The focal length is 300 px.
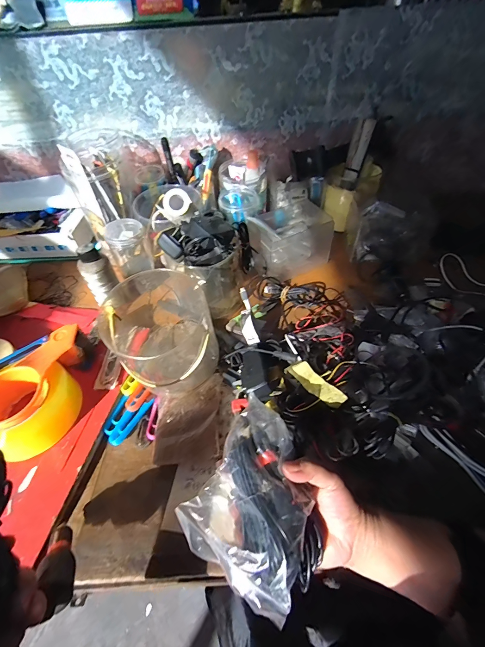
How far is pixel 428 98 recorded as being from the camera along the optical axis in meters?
0.604

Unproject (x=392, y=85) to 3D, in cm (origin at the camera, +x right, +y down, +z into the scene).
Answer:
(28.7, -45.5, 57.7)

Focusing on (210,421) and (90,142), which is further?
(90,142)

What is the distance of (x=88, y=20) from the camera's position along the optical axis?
530mm

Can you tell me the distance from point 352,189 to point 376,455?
0.498m

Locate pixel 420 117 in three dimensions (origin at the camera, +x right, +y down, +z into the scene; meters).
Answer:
(0.370, -0.428, 0.625)

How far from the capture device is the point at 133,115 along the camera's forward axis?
1.947 feet

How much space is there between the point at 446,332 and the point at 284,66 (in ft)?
1.781

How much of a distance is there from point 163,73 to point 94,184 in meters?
0.256

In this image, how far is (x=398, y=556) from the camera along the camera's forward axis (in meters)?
0.256

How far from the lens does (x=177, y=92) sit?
572 mm

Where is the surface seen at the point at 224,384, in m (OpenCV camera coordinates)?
(-0.026, 0.088, 0.434)

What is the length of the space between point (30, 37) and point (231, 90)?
13.57 inches

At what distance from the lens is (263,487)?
0.243 meters

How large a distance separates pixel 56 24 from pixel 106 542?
79.9 centimetres

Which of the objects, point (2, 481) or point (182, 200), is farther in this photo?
point (182, 200)

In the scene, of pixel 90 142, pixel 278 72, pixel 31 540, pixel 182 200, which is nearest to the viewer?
pixel 31 540

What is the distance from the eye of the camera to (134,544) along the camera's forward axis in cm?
31.3

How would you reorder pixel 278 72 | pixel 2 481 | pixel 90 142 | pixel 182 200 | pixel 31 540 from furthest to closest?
pixel 90 142 → pixel 278 72 → pixel 182 200 → pixel 31 540 → pixel 2 481

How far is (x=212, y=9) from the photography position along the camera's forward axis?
1.738 feet

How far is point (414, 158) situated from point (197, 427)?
2.390ft

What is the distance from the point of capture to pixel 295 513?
235mm

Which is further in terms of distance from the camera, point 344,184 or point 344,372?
point 344,184
